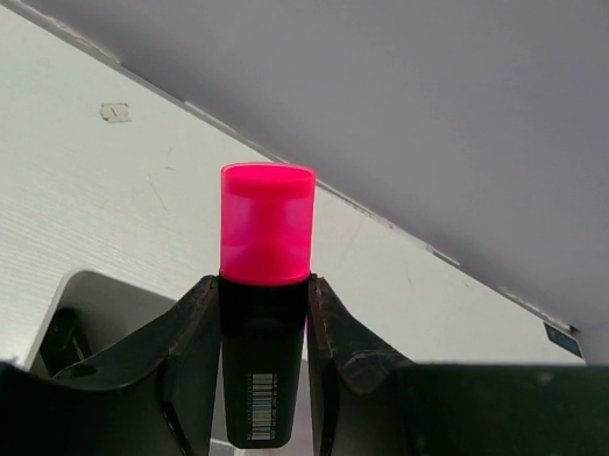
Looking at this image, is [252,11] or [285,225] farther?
[252,11]

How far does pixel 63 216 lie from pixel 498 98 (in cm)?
42.7

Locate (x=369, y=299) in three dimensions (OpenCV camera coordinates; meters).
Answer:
(0.071, 0.078, 0.502)

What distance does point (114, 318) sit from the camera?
0.211m

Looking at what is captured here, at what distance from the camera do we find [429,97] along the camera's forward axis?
0.484m

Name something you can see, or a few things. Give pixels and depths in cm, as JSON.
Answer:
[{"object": "pink cap", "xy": [268, 233], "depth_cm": 12.4}]

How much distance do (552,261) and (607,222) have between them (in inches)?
3.90

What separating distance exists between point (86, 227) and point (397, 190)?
38.9 centimetres

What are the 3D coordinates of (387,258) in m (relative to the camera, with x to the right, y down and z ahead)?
(0.100, 0.038, 0.560)

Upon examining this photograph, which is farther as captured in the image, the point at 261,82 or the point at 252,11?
the point at 261,82

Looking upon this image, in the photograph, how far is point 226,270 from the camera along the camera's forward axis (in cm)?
13.1

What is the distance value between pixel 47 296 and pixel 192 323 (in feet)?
0.791

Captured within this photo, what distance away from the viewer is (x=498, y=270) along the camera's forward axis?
0.727 meters

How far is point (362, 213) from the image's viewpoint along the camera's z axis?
1.954 feet

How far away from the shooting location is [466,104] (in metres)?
0.489

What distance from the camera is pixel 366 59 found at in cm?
45.4

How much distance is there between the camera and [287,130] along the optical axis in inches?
20.83

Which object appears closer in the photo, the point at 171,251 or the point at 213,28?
the point at 171,251
